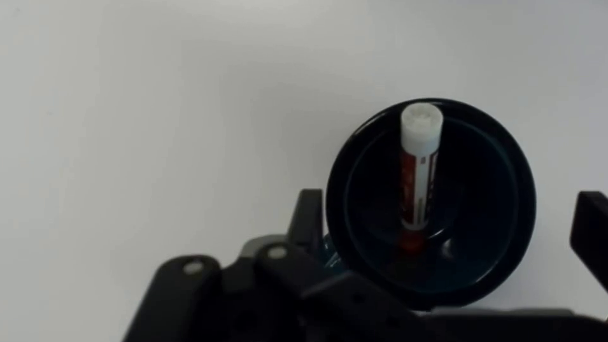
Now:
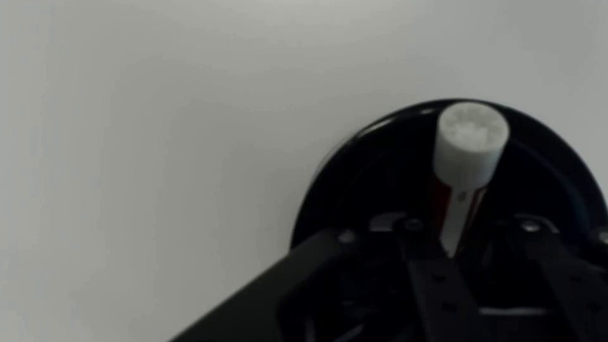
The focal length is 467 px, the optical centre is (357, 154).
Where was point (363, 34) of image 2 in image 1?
[344, 63]
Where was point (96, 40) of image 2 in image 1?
[165, 118]
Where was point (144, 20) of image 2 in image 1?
[193, 96]
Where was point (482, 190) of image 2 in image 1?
[434, 154]
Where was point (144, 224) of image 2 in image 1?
[229, 234]
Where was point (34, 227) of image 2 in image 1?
[159, 253]
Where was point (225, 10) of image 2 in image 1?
[245, 73]
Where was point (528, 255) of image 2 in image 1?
on the gripper
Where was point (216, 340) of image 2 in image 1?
on the gripper
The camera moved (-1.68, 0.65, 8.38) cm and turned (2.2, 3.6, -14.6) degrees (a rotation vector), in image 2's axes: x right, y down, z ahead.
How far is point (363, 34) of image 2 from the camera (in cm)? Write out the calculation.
Match in image 1: (344, 63)
Lens distortion: small
Corrected for the turn = (344, 63) rotated by (-2.2, -3.6, 14.6) degrees = (336, 77)
Parallax in y = 77 - 34 = 43 px
Pixels from centre = 77 - 154 = -77 px
Depth = (focal length · move down - pixels from centre · move ahead) / parallax = (467 · 0.65 - (-77) · 8.38) / 43 = (303.55 - (-645.26)) / 43 = 948.81 / 43 = 22.1 cm
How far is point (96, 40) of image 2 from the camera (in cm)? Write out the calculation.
Match in image 1: (165, 118)
Lens distortion: small
Corrected for the turn = (165, 118) rotated by (-2.2, -3.6, 14.6) degrees = (145, 83)
Parallax in x = 145 - 96 = 49 px
Pixels from centre = 145 - 357 = -212 px
Depth = (focal length · move right - pixels from centre · move ahead) / parallax = (467 · (-1.68) - (-212) · 8.38) / 49 = (-784.56 - (-1776.56)) / 49 = 992 / 49 = 20.2 cm
